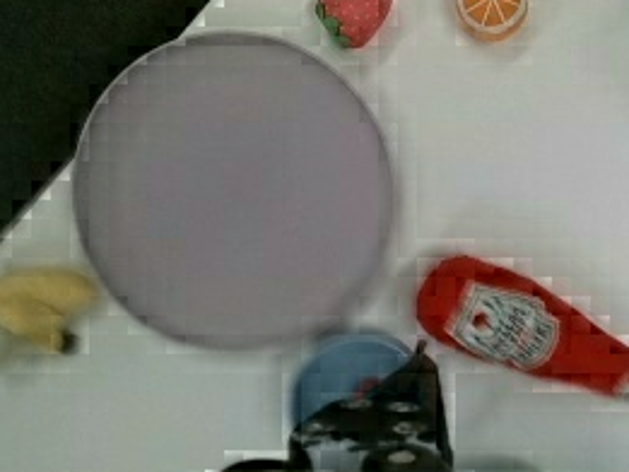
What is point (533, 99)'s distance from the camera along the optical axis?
0.597 metres

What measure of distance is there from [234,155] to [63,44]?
0.830 metres

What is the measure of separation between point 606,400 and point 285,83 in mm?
365

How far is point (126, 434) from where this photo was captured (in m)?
0.607

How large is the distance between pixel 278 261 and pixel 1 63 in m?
0.917

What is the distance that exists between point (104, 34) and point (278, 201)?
0.834 meters

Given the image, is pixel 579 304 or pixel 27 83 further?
pixel 27 83

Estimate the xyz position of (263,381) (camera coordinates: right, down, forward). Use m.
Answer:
(-0.040, 0.117, 0.603)

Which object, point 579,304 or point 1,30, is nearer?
point 579,304

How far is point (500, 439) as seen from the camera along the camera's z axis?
1.926 ft

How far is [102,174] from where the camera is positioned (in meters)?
0.604

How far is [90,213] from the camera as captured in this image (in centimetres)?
60.2

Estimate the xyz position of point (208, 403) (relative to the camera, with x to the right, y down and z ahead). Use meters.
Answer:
(-0.084, 0.134, 0.605)

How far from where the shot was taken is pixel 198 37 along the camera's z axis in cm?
60.5

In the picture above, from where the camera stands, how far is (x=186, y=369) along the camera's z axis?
60.5cm

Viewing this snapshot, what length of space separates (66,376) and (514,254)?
0.369m

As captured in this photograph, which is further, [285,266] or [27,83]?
[27,83]

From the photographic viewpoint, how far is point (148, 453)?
60.6cm

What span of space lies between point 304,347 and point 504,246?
0.597ft

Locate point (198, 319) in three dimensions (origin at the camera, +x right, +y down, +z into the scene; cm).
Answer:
(-9.1, 6.6, 60.1)

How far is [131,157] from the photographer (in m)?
0.602
